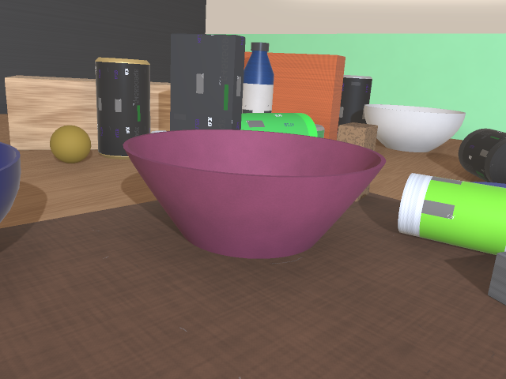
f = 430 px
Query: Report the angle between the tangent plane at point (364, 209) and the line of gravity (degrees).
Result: 90 deg
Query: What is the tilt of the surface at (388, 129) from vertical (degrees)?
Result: 30 deg
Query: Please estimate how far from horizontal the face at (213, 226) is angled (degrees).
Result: 57 deg
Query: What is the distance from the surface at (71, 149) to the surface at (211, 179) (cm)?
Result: 32.0 centimeters
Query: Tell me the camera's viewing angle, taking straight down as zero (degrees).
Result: 75 deg
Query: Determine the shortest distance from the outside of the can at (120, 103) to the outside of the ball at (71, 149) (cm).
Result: 2.3 centimeters
